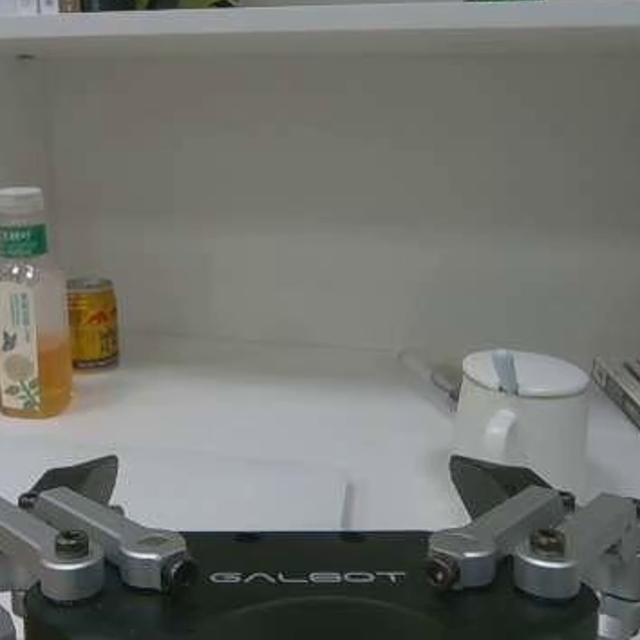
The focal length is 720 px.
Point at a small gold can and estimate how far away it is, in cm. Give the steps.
Position in the image: (93, 322)
Edges: (90, 279), (97, 368)
Size in the image = √((97 - 90)² + (368 - 279)²) = 89 px
True size ≈ 9.4 cm
Distance from the camera = focal length · true size / size in the image = 720 · 9.4 / 89 = 76.0 cm
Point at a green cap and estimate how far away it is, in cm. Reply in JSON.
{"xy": [20, 201], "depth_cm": 60.8}
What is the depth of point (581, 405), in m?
0.472
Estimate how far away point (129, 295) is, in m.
0.882
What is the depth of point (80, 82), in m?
0.824
